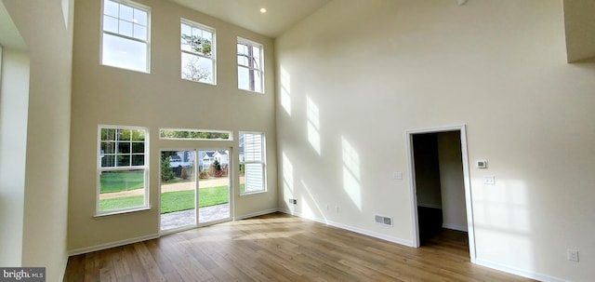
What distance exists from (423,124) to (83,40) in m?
6.06

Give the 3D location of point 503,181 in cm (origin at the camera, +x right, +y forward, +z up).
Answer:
(278, 339, -54)

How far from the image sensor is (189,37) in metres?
5.92

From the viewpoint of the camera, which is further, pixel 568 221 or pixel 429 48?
pixel 429 48

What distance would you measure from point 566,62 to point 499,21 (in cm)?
94

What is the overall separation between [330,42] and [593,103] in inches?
169

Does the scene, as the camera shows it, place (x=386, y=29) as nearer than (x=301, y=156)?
Yes

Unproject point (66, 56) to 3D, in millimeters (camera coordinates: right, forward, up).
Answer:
(-3243, 3520, 1188)

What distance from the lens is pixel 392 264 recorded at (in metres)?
3.59

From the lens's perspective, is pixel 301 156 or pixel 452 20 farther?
pixel 301 156

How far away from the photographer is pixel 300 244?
450cm

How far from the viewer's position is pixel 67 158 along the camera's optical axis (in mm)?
3957

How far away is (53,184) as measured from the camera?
8.68ft

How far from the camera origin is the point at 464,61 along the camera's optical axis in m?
3.74

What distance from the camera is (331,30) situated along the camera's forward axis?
18.7ft

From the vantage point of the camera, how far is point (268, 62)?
723 cm

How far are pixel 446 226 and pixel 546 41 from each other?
3770 millimetres

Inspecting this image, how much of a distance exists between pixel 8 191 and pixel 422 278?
3.99 metres

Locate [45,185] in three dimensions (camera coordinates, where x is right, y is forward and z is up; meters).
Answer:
(-2.20, 2.18, -0.39)

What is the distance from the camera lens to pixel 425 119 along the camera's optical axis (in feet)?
13.5

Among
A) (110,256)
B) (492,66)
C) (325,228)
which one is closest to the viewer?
(492,66)

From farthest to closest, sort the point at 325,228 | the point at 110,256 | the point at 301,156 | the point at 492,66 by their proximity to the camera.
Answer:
the point at 301,156 > the point at 325,228 > the point at 110,256 > the point at 492,66

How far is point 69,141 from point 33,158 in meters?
3.01
